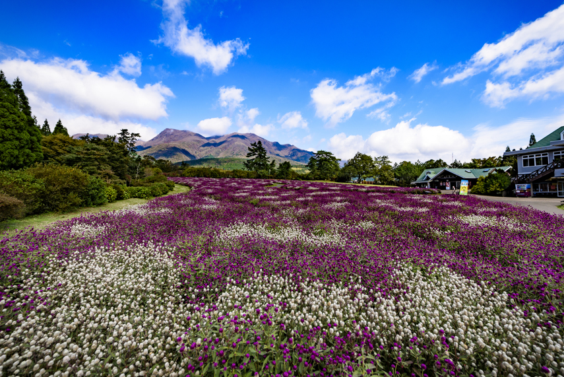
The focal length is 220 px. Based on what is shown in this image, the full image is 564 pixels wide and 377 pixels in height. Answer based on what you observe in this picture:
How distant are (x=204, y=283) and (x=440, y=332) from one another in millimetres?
4204

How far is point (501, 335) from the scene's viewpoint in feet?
10.3

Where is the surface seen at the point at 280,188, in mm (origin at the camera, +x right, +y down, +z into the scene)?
(-146, -16, 25359)

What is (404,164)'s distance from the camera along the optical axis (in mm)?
69018

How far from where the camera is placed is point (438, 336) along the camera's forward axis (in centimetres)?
309

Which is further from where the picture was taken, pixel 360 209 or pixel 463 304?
pixel 360 209

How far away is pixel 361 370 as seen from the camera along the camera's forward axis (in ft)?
8.31

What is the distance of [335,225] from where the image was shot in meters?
9.45

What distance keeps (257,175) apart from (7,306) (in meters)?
52.6

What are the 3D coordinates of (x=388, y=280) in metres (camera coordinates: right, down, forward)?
(2.28, 1.95, 4.60)

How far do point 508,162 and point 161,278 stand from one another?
86.5m

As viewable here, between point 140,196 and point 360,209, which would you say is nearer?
point 360,209

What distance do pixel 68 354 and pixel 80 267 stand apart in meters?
3.26

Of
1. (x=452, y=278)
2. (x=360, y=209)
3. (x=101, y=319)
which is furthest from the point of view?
(x=360, y=209)

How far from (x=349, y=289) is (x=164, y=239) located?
19.0ft

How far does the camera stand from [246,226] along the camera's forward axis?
9.22m

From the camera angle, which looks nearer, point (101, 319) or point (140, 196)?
point (101, 319)

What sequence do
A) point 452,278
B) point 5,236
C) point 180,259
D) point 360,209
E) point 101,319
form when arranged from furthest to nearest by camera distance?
point 360,209 → point 5,236 → point 180,259 → point 452,278 → point 101,319

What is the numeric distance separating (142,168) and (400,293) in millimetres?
36171

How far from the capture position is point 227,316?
353cm

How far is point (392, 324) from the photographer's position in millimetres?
3266

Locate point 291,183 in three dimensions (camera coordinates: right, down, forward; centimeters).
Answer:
(159, -71, 3268)

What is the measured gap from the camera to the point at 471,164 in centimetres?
6076
